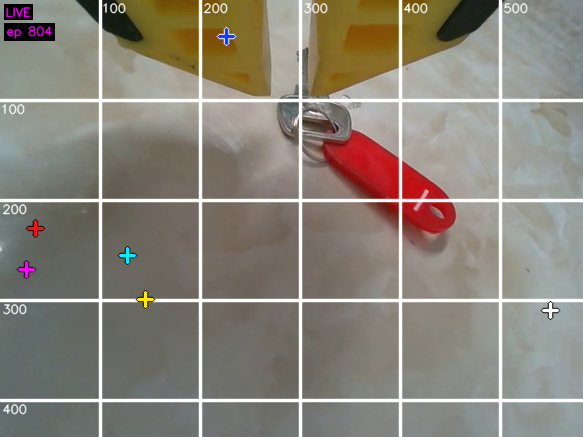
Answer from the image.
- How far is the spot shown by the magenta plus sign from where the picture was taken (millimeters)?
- 65mm
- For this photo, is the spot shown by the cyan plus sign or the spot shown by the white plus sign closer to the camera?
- The spot shown by the cyan plus sign
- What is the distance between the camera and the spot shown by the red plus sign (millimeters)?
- 69mm
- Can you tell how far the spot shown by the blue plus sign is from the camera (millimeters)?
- 72mm
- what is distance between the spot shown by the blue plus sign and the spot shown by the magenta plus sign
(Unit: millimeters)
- 58mm
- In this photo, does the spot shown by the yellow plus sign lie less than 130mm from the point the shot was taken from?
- Yes
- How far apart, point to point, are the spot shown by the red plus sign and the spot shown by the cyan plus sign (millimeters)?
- 18mm
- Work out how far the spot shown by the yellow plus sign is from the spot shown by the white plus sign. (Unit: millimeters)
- 124mm
